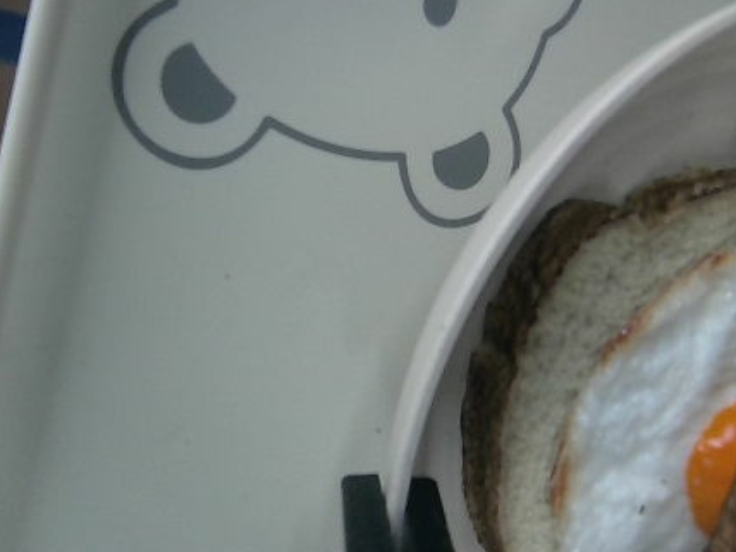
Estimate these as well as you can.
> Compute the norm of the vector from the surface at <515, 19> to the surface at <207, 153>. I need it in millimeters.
86mm
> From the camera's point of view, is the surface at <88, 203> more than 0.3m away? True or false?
false
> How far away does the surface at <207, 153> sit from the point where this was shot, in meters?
0.171m
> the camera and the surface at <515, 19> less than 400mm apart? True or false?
true
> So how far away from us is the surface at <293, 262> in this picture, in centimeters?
18.7cm
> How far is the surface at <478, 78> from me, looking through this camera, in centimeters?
19.9cm
